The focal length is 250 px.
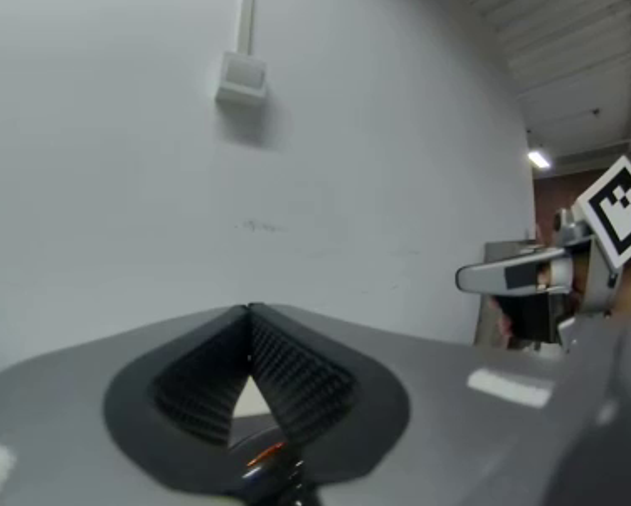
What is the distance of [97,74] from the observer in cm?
24.1

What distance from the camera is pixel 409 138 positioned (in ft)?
2.165

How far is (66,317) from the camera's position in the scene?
0.279m

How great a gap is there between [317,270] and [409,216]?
0.308m

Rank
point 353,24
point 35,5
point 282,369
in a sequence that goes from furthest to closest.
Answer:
point 353,24 → point 35,5 → point 282,369

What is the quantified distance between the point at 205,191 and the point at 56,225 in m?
0.251

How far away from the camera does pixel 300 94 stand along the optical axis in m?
0.460

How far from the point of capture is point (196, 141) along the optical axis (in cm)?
35.9

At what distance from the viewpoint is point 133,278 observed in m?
0.333

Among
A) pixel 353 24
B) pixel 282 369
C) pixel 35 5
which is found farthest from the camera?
pixel 353 24

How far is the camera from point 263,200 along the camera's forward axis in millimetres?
440

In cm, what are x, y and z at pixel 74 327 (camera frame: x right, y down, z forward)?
(-35.8, 14.6, 28.8)

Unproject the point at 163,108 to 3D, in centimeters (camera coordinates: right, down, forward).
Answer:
(-24.6, -23.5, 31.7)

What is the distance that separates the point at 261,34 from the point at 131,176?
0.406 m

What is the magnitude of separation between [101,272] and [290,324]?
0.370 m

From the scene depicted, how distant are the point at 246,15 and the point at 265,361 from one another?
0.604m

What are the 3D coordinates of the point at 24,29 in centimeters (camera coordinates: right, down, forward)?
(-49.7, -37.2, 12.9)

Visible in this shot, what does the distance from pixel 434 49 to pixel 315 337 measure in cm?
112.9

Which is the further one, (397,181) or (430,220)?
(430,220)

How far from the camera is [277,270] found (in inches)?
18.53

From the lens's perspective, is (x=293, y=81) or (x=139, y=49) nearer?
(x=139, y=49)

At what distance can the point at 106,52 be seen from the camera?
238 millimetres

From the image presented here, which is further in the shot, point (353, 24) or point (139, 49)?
point (353, 24)
